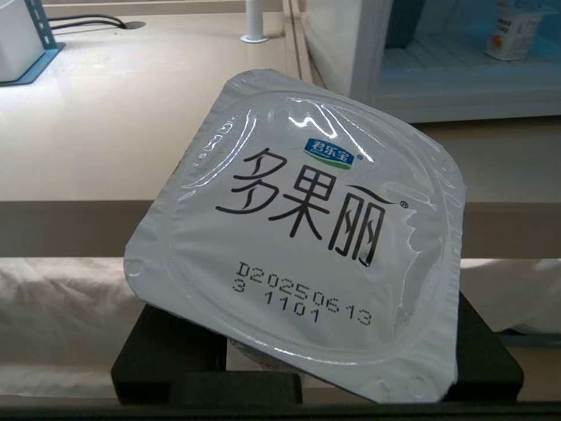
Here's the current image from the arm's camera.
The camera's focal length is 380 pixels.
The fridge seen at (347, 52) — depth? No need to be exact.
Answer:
17 in
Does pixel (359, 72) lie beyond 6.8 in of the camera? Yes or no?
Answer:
Yes
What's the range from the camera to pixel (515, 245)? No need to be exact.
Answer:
17 in
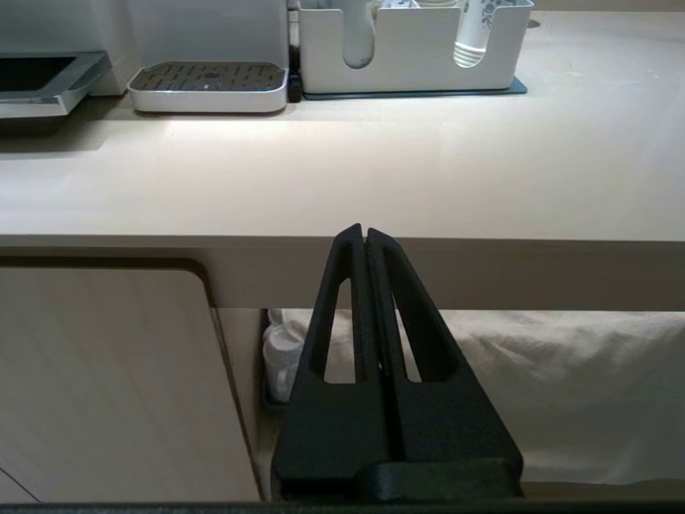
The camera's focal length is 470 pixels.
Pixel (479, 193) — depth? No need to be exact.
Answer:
18 in
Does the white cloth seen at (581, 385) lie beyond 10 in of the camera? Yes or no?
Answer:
Yes
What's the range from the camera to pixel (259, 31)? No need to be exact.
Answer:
23 in
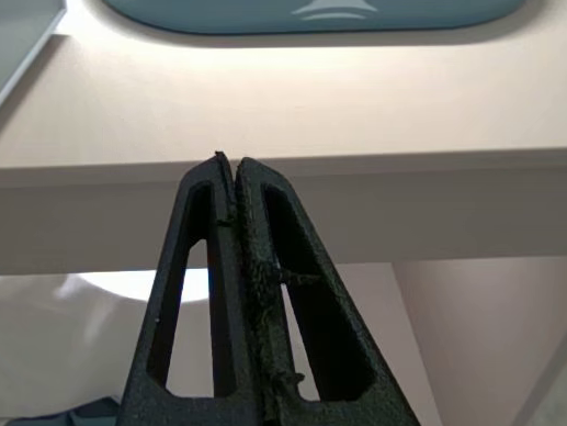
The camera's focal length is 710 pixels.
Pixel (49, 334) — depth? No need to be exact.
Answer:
26 in
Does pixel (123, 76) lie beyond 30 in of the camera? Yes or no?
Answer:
No
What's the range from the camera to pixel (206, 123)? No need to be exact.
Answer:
17 in
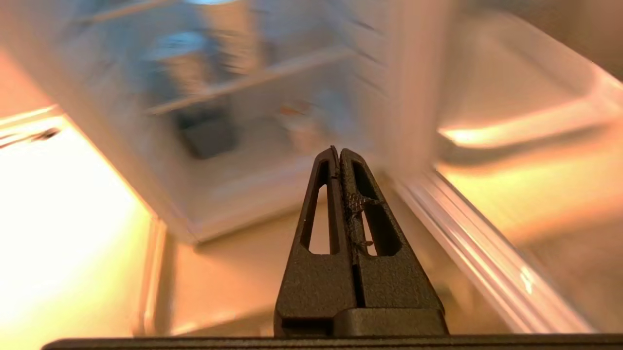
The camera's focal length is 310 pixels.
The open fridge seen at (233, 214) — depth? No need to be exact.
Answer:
19 in
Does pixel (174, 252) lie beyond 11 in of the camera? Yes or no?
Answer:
Yes
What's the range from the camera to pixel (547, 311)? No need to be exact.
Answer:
12 in
